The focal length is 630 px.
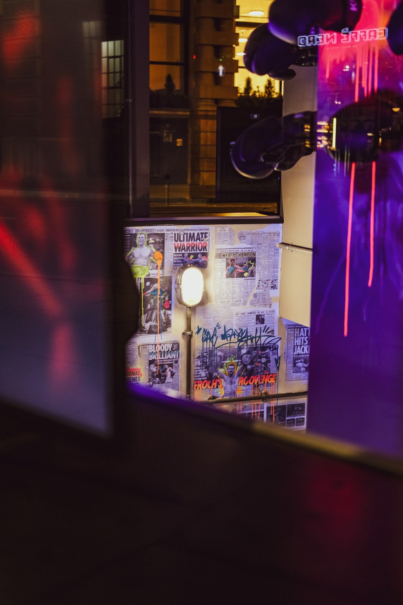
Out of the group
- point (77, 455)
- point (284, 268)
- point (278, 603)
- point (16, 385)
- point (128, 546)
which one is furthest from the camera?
point (284, 268)

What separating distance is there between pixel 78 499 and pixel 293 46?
6.86ft

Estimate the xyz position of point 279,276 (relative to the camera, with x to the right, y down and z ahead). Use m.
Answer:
(0.50, -0.16, 4.09)

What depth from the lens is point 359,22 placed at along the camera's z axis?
2.44 m

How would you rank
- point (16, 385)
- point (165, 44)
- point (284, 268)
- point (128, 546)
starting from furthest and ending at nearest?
point (284, 268) → point (165, 44) → point (16, 385) → point (128, 546)

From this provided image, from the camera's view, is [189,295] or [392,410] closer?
[392,410]

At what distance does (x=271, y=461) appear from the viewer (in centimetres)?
193

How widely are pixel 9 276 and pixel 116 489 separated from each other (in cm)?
207

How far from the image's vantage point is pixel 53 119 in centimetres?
332

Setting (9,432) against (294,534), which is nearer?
(294,534)

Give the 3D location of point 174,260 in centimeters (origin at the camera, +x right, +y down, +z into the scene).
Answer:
(-17, -26, 393)

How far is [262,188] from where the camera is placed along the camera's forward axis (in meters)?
3.93

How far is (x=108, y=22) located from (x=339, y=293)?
74.5 inches

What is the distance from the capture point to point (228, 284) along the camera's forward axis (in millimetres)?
4082

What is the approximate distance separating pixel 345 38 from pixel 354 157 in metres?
0.48

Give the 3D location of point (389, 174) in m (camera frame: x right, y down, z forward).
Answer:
(0.77, -0.52, 2.58)

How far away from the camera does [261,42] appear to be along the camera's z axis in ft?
9.36

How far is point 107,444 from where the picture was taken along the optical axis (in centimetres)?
206

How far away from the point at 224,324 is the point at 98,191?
137 centimetres

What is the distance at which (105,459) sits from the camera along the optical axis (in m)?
1.96

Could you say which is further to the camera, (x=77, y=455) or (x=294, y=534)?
(x=77, y=455)

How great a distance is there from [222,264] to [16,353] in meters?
1.54

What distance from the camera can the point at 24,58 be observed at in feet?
10.8
